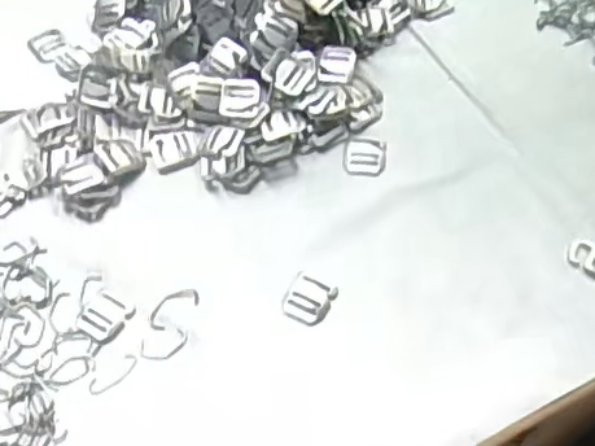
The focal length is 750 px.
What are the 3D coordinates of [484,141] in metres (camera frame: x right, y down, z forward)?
(0.143, -0.062, 0.577)

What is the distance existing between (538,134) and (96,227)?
344mm

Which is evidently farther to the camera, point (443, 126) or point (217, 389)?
point (443, 126)

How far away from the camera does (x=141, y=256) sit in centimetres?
53.8

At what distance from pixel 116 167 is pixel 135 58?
107 mm

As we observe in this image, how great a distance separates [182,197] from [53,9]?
25.8cm

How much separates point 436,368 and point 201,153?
240 millimetres

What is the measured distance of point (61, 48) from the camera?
0.660 m

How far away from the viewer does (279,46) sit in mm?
593

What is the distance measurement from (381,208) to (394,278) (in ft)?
0.190

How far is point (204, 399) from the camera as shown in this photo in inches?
18.87

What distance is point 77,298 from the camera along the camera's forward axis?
0.520 m

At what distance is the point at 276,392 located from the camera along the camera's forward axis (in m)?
0.480

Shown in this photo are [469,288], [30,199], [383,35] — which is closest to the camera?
[469,288]

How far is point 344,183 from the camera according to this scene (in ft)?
1.845

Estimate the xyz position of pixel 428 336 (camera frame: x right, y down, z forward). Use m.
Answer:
(0.086, 0.074, 0.493)

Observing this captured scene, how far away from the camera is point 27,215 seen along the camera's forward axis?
561 millimetres

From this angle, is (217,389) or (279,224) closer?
(217,389)

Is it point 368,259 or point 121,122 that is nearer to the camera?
point 368,259

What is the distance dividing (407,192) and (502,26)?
20.4cm

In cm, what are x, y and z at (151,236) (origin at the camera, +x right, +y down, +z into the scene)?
(-10.7, 1.0, 54.9)

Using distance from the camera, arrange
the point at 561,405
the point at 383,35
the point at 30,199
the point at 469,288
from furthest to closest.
1. the point at 383,35
2. the point at 30,199
3. the point at 469,288
4. the point at 561,405

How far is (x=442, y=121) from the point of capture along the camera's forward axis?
0.592 metres
